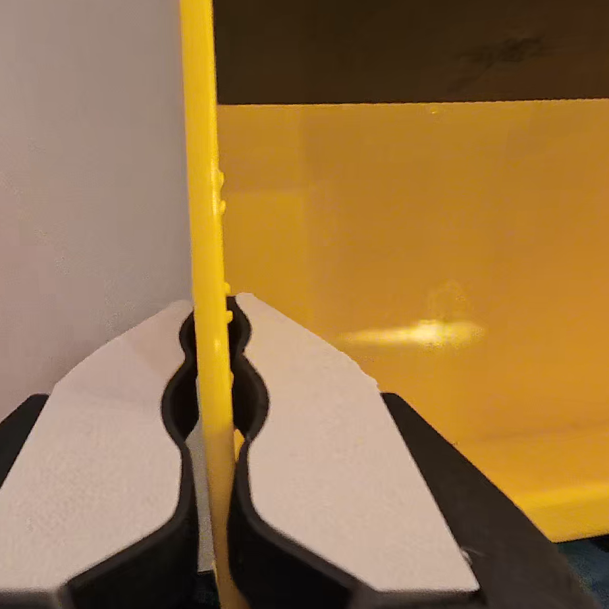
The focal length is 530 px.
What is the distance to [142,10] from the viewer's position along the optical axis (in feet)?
1.658

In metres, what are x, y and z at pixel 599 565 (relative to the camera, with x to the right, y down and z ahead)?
(0.222, 0.208, 0.444)

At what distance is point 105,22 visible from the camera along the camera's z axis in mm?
475

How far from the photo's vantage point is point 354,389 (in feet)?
0.316

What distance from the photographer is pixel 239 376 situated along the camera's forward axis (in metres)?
0.100

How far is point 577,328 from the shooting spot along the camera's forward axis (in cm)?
22.6

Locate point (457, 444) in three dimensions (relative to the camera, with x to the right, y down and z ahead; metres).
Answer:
(0.053, 0.054, 0.206)

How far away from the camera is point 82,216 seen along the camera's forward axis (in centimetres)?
36.2

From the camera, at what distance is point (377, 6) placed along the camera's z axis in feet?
0.475

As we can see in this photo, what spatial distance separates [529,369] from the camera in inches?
8.62

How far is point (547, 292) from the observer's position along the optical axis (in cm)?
22.2

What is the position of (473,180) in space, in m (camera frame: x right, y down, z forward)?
(0.058, -0.043, 0.213)
